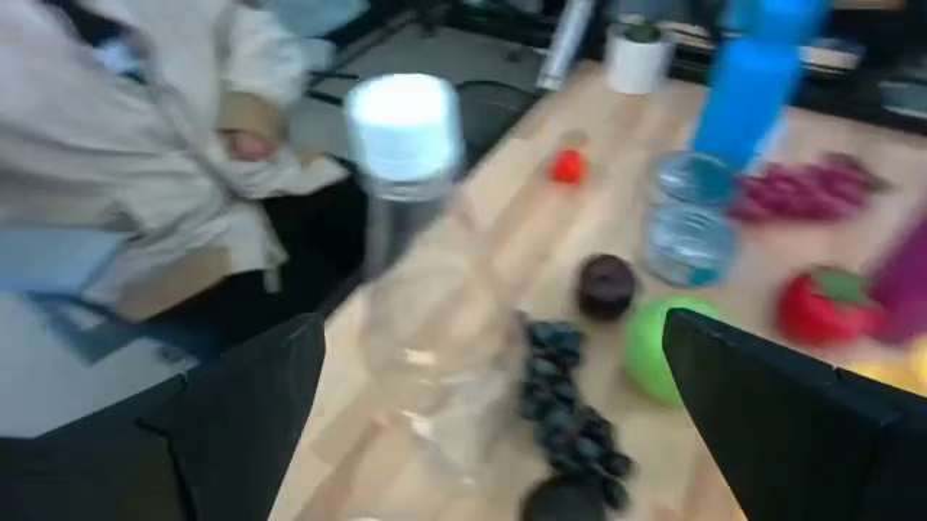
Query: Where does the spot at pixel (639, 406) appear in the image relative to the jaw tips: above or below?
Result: below
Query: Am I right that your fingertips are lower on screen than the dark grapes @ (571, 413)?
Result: no
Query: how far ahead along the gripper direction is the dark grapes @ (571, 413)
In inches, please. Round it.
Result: 7 in
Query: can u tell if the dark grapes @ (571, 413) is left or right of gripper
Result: right
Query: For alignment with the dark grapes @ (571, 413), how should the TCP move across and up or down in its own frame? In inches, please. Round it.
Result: 3 in to the right; 6 in down
